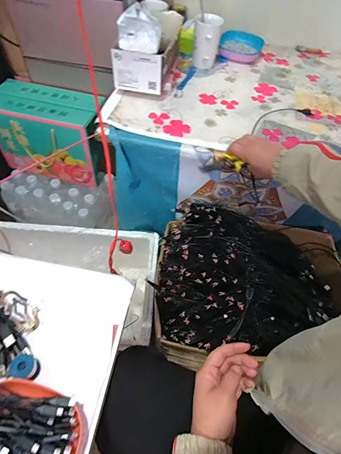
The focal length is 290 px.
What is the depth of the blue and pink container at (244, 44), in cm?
92.0
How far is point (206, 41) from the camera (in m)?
0.79
